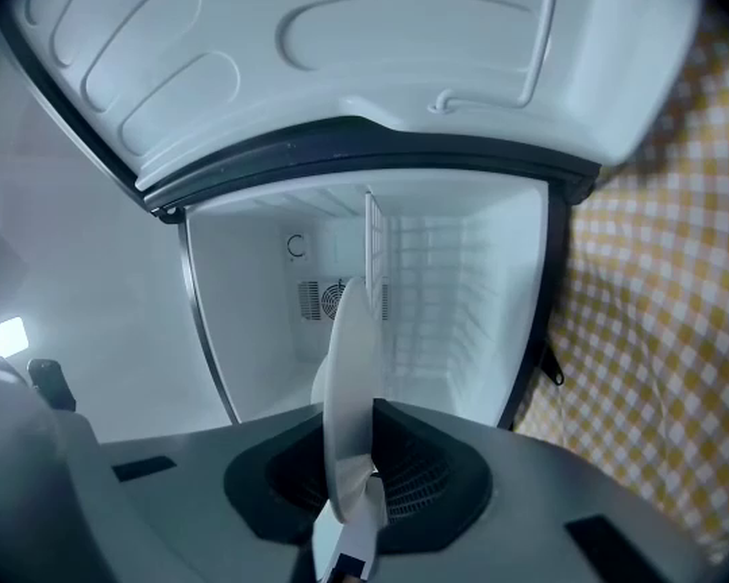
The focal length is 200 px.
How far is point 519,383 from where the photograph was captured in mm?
196

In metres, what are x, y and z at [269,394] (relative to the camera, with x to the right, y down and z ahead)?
(-0.198, 0.214, 0.371)

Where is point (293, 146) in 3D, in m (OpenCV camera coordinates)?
(-0.049, -0.102, 0.122)

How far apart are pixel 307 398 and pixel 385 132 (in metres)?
0.427

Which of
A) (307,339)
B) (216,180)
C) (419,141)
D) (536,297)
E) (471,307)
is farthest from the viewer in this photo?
(307,339)

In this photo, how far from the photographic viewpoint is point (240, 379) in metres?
0.310

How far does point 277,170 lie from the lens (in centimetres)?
14.7

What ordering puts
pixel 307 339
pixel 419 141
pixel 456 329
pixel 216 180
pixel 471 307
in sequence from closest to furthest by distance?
pixel 419 141 → pixel 216 180 → pixel 471 307 → pixel 456 329 → pixel 307 339

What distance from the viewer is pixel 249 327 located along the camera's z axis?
337 mm

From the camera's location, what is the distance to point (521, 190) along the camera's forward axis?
0.528 ft

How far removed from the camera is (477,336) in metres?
0.306

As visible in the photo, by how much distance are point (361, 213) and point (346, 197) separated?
0.114m

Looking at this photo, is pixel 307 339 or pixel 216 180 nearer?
pixel 216 180

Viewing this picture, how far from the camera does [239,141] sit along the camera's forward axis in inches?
4.58

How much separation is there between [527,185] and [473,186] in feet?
0.170

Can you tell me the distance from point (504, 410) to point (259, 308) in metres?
0.429

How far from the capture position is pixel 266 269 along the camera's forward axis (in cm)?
37.6

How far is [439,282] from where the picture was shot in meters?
0.385

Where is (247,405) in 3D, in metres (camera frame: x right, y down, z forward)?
(-0.218, 0.211, 0.316)

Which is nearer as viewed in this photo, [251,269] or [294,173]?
[294,173]

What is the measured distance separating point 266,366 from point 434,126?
0.443m

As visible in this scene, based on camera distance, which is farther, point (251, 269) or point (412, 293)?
point (412, 293)

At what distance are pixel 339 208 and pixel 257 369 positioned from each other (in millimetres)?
328
